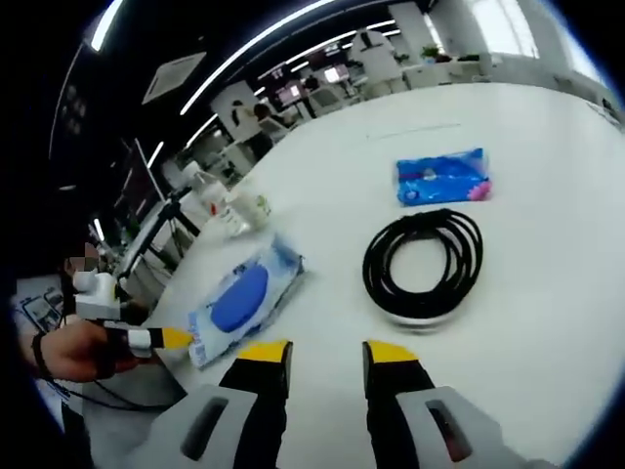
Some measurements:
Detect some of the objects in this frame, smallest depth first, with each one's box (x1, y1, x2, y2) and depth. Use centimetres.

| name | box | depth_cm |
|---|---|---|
| black coiled cable | [362, 209, 483, 323] | 15.4 |
| blue wipes package | [396, 148, 491, 206] | 21.1 |
| blue wipes package | [188, 235, 304, 368] | 24.2 |
| white plastic bottle | [190, 171, 250, 236] | 34.4 |
| office chair | [310, 86, 359, 115] | 228.9 |
| office chair | [259, 116, 289, 143] | 255.9 |

